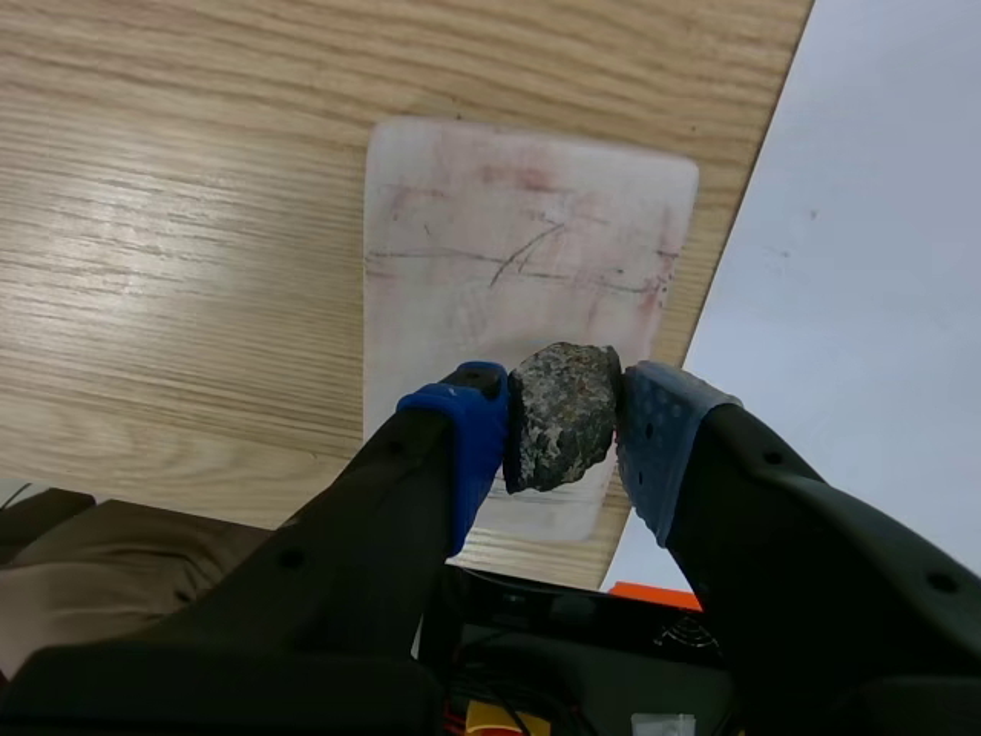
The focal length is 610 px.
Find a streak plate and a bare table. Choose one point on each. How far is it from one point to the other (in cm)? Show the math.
Streak plate: pixel (523, 244), depth ≈ 11.2 cm
Bare table: pixel (169, 232), depth ≈ 13.2 cm
Difference across the image ≈ 7.7 cm
Depth difference = 13.2 - 11.2 = 2.0 cm
Total distance = √(difference across the image² + depth difference²) = √(7.7² + 2.0²) = 8.0 cm
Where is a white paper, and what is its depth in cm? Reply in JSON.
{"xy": [859, 232], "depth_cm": 11.6}
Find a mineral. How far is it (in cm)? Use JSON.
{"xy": [564, 413], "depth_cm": 12.4}
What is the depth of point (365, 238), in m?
0.115
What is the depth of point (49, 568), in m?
0.440
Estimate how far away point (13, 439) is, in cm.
17.3
